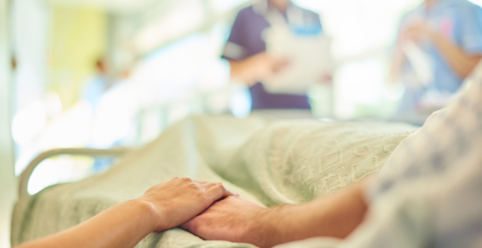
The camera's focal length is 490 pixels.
Query: Find the distance between the bed frame and the camera. Report lengths in feet. Reply in plain English.
Result: From where the picture was taken, the bed frame is about 7.8 ft away.
